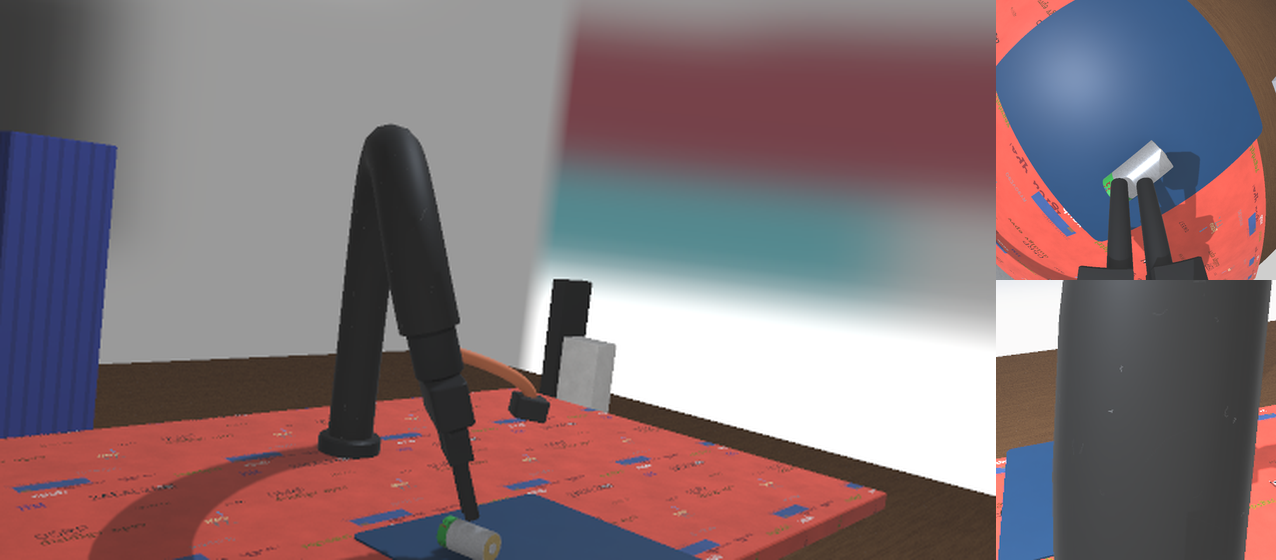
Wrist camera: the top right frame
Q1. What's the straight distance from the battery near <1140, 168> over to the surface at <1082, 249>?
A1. about 17.6 cm

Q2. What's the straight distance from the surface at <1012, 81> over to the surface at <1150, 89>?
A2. about 17.4 cm

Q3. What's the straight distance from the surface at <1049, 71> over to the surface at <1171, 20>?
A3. about 16.0 cm

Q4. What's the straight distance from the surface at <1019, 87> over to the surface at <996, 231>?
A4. about 30.8 cm

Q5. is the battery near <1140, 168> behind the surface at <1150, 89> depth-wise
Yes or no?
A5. no

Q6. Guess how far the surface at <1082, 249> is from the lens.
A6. about 16.7 cm

